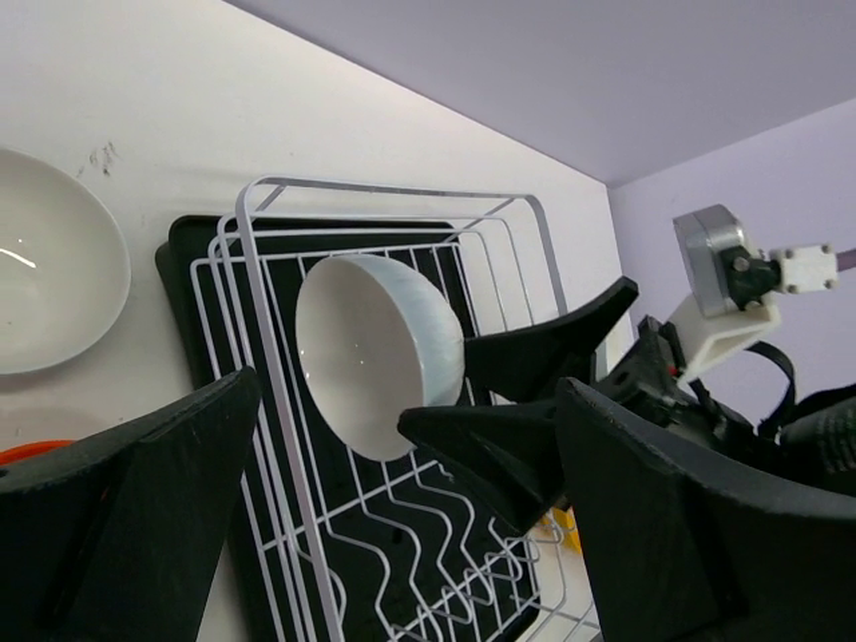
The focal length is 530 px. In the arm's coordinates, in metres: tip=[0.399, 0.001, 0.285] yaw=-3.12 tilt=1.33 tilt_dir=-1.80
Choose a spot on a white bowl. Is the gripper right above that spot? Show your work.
White bowl: pixel (379, 331)
Where the gripper would land: (119, 449)
Gap right in the picture: about 0.067 m
Gap up in the picture: about 0.057 m
Picture right, in the arm's axes = (cos(yaw), sin(yaw)) = (cos(-3.12), sin(-3.12)) = (-1.000, -0.022)
Picture up, in the arm's axes = (-sin(yaw), cos(yaw)) = (0.022, -1.000)
Move = gap right * picture right + gap up * picture up = 0.067 * (-1.000, -0.022) + 0.057 * (0.022, -1.000) = (-0.066, -0.058) m
New position = tip + move = (0.399, 0.001) + (-0.066, -0.058) = (0.333, -0.057) m
Length of the move = sqrt((-0.066)^2 + (-0.058)^2) = 0.088 m
Lined up (within 0.02 m)? 0.088 >= 0.02, so no
